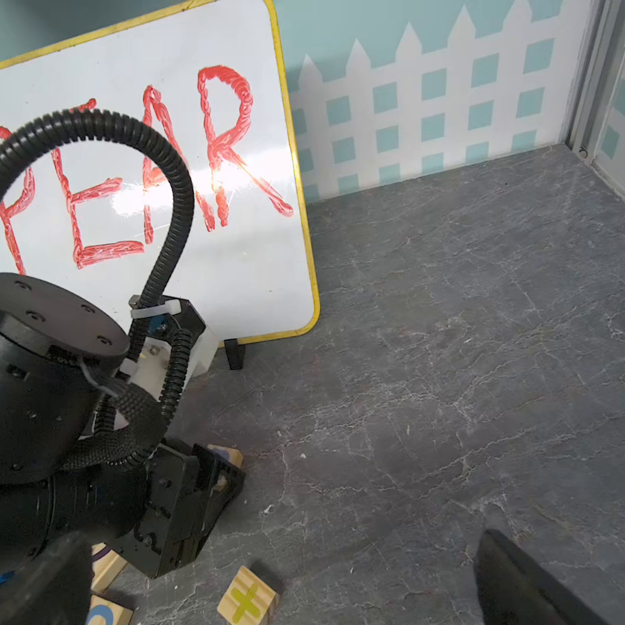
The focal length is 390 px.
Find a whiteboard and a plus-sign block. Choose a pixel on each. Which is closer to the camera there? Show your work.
Whiteboard: pixel (143, 66), depth ≈ 35.0 cm
Plus-sign block: pixel (248, 604), depth ≈ 25.4 cm
Comparison: 25.4 < 35.0
Answer: plus-sign block
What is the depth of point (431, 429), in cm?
31.3
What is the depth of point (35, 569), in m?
0.076
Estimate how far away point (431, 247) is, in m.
0.445
